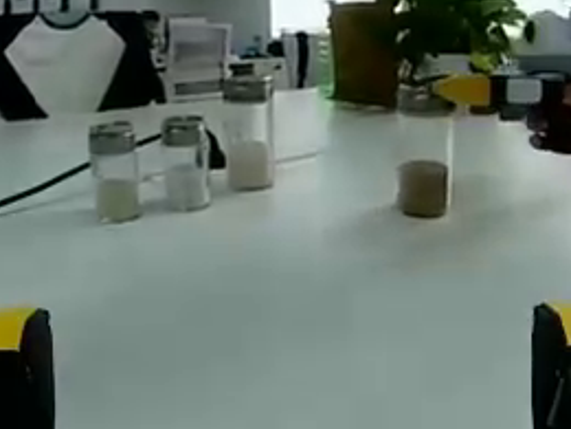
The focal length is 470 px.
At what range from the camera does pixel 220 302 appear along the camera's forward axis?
1.015ft

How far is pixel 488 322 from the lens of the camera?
0.270 m

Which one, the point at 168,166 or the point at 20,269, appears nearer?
the point at 20,269

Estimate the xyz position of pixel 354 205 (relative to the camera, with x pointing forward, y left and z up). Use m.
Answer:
(0.478, -0.072, 0.008)

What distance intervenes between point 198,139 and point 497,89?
0.933 feet

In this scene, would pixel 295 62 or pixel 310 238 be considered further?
pixel 295 62

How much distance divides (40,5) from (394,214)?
4.932 metres

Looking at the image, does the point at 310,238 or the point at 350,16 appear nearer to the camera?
the point at 310,238

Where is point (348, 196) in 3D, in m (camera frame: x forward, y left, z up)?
(0.500, -0.068, 0.018)

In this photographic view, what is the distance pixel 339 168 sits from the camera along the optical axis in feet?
1.973

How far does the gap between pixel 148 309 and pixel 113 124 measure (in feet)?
0.703

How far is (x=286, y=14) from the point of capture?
4.035m

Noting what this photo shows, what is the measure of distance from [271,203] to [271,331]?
0.735ft

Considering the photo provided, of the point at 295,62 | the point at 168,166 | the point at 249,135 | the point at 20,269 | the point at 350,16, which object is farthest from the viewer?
the point at 295,62

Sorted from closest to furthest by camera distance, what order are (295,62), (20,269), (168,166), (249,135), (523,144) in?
(20,269) → (168,166) → (249,135) → (523,144) → (295,62)

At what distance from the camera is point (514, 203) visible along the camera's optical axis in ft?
1.494

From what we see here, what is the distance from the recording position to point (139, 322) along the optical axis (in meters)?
0.282

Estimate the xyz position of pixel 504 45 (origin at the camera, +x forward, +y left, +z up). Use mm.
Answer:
(928, -508, 369)

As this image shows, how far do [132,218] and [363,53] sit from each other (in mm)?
827

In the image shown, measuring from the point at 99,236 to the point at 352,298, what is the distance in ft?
0.768

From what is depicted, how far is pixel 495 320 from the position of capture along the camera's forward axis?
0.892ft

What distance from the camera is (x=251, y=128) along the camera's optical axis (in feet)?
1.644

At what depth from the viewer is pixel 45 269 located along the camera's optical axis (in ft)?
1.098
